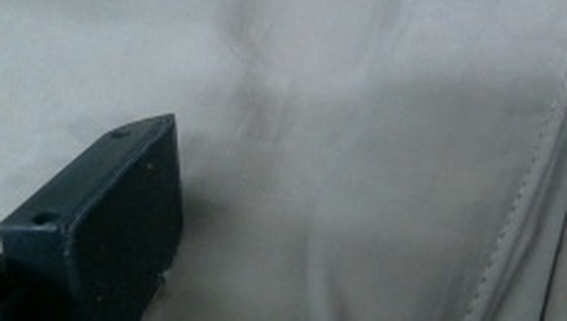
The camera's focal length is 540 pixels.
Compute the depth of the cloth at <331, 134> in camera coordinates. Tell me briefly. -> About 9.2cm.
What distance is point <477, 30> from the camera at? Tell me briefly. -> Roughly 8.3cm.
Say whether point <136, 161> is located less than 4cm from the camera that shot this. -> no
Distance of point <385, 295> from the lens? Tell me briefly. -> 7.5cm, roughly.
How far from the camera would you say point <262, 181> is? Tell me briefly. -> 9.1cm.
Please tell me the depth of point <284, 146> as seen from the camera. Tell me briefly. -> About 9.4cm from the camera.
